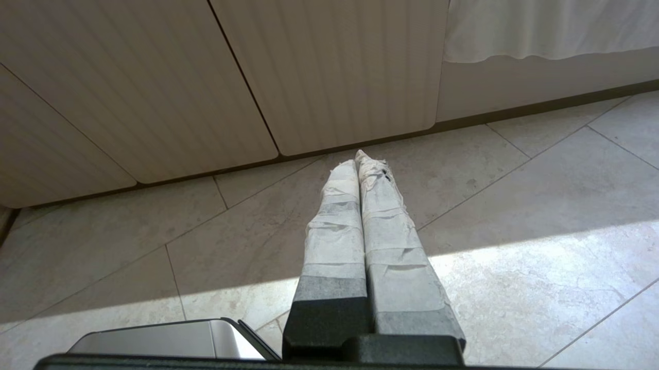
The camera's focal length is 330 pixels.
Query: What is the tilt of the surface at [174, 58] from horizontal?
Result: 89 degrees
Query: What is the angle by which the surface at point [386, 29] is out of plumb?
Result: 2 degrees
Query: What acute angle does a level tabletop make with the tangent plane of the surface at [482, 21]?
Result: 87 degrees
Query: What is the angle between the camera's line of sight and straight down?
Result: 36 degrees
